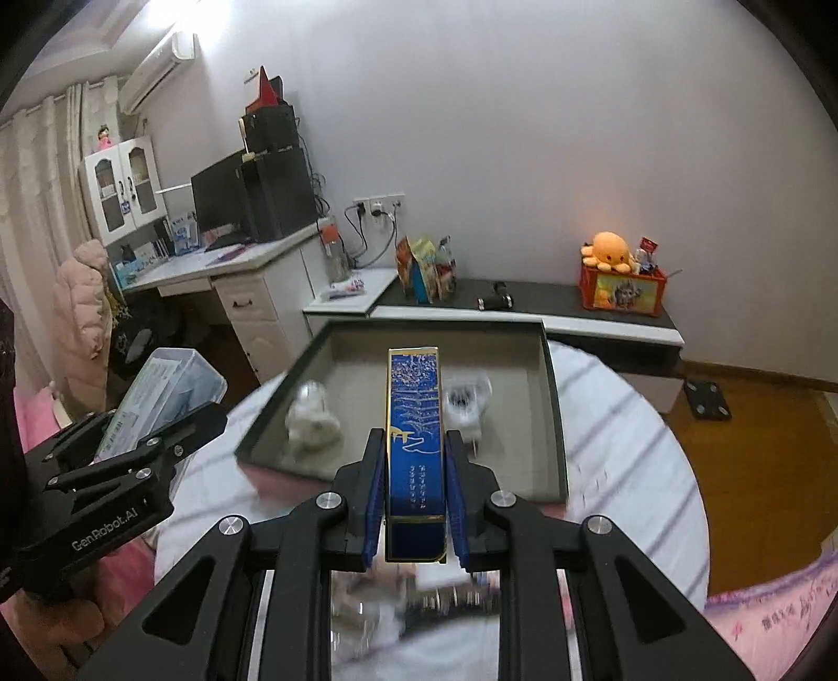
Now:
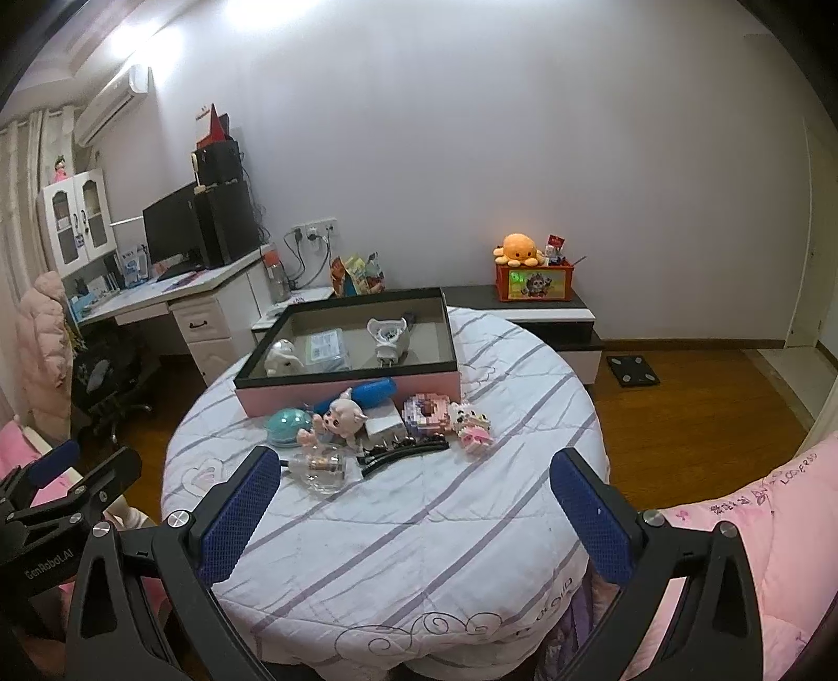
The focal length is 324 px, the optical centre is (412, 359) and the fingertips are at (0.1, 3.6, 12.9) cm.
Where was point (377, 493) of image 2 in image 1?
[417, 666]
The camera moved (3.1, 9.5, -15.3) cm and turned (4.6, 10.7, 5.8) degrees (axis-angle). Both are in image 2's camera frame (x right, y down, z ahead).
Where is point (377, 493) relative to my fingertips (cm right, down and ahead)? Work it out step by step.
Same point in image 1: (417, 666)
Lens distortion: too large to triangulate
Estimated depth ≈ 27.9 cm
Right of the camera ≈ -3.3 cm
Down from the camera ≈ 12.3 cm
From the fingertips = (right, down, depth) - fingertips = (-3.3, 12.3, 27.9) - (0.1, 3.6, 12.9) = (-3.4, 8.7, 15.0) cm
Between the fingers? no
